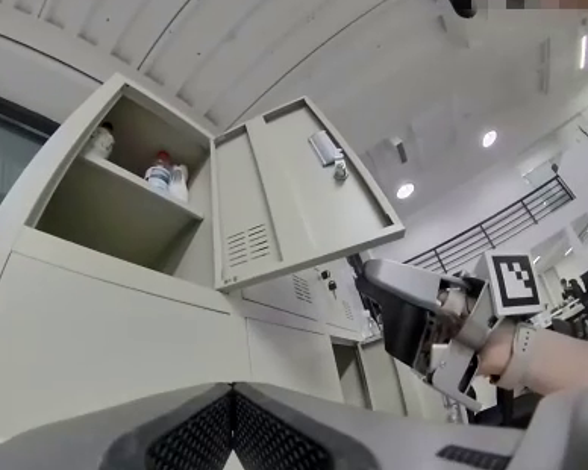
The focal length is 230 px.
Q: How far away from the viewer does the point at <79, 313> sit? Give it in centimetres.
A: The depth is 13.1 centimetres.
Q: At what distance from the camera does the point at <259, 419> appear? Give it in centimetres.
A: Depth: 7.5 centimetres.
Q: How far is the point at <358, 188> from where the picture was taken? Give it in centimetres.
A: I'd say 34.3 centimetres.
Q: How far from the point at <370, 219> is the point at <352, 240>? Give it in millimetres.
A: The distance is about 46 millimetres.
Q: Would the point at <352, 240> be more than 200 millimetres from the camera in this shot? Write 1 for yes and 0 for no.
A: 1
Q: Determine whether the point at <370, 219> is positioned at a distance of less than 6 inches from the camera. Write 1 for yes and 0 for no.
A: 0
